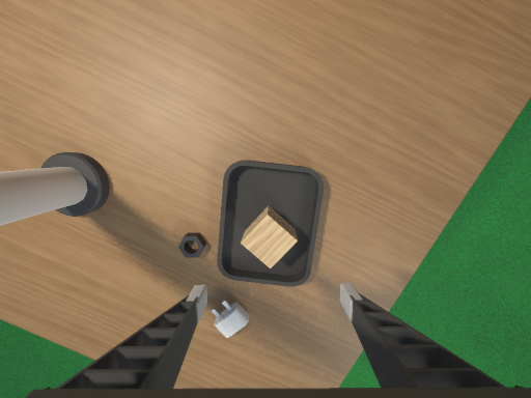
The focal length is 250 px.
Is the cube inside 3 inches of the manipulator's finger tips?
No.

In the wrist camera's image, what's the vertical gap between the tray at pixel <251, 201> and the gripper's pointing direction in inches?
Up 1.3 inches.

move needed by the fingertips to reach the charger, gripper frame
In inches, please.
Left 2.3 inches, down 5.5 inches and forward 6.6 inches.

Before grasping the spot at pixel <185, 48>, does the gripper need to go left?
Yes.

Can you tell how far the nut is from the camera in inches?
About 14.3 inches.

